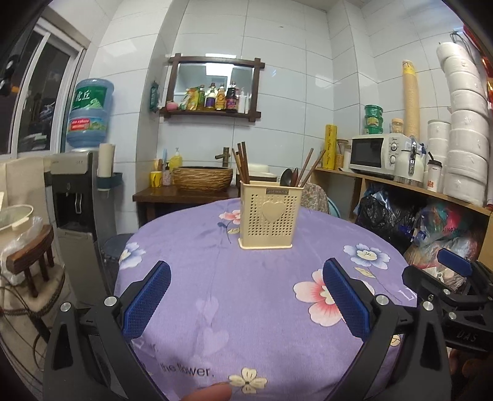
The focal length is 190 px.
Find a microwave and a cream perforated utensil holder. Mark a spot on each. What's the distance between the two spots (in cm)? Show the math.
Microwave: at (373, 153), depth: about 93.4 cm
Cream perforated utensil holder: at (269, 206), depth: about 41.9 cm
Gap in the image plane: about 79.2 cm
Depth gap = 93.4 - 41.9 = 51.5 cm
Total distance = sqrt(gap in the image plane^2 + depth gap^2) = sqrt(79.2^2 + 51.5^2) = 94.5 cm
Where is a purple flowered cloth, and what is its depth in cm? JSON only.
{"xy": [255, 320], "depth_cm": 22.8}
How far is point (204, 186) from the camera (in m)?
1.023
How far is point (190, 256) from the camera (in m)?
0.382
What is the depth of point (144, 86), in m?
0.825
